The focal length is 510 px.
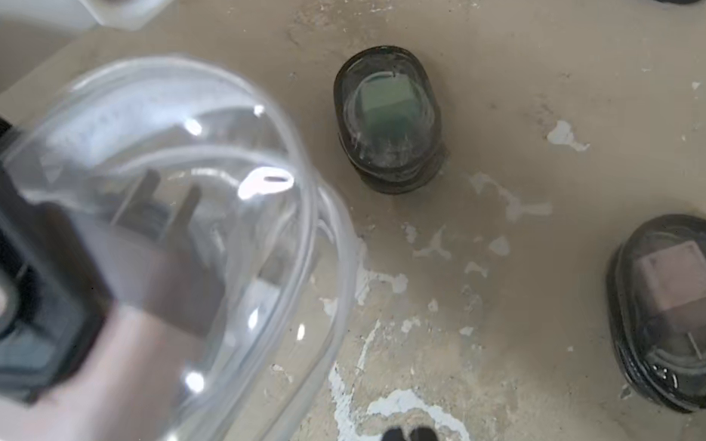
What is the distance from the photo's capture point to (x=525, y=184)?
0.360m

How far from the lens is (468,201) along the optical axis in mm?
363

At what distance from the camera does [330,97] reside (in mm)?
421

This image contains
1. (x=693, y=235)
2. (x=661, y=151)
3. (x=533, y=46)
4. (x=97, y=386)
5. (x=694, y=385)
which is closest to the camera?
(x=97, y=386)

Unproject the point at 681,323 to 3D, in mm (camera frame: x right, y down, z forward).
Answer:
(189, 55, 279)

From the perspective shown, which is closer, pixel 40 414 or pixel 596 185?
pixel 40 414

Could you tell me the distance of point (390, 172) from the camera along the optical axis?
1.147ft

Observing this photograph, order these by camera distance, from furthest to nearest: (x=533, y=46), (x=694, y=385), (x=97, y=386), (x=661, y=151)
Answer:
(x=533, y=46), (x=661, y=151), (x=694, y=385), (x=97, y=386)

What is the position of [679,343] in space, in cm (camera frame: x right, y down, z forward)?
(18.6, 6.4, 27.7)

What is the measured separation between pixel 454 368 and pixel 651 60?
0.902 feet

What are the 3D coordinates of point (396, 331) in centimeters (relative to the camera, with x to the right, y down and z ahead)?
(3.1, 6.6, 34.2)

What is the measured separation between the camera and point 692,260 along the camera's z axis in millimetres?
289

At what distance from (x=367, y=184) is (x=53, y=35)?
0.808 ft

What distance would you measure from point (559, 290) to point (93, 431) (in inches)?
11.56

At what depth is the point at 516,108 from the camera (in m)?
0.384

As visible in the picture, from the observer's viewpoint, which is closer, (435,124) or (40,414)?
(40,414)

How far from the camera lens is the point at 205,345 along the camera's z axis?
0.110 metres

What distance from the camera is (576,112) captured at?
0.372 meters

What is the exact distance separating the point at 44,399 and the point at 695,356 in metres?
0.303

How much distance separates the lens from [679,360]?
27.4 centimetres

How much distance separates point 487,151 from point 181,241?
0.302m

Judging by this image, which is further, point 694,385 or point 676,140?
point 676,140

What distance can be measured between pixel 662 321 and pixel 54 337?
0.972 feet
